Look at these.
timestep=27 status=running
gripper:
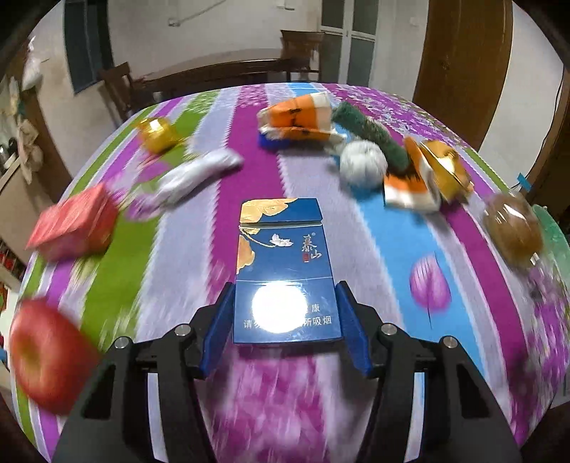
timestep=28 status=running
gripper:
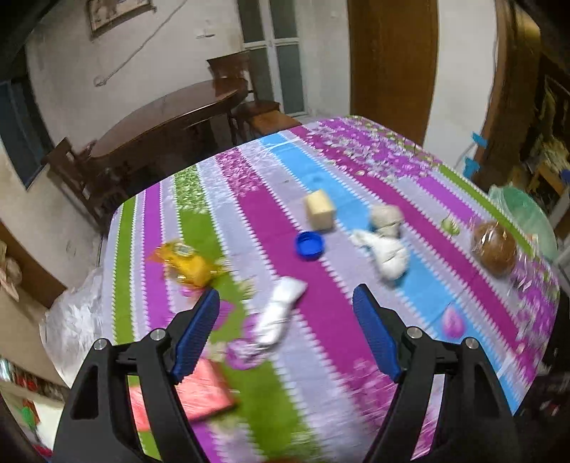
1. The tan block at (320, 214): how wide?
4.0 centimetres.
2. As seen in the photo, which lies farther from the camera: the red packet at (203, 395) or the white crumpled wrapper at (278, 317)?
The white crumpled wrapper.
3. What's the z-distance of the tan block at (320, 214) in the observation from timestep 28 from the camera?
28.3 centimetres.
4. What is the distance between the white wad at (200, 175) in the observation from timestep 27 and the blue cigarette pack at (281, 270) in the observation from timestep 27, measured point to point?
12.1 centimetres.
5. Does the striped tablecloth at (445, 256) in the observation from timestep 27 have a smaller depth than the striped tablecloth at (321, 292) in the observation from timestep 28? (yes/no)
Yes.
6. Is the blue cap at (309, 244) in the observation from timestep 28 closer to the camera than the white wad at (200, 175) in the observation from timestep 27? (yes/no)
No.
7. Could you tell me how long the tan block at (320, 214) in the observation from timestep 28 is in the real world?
5.9 centimetres.
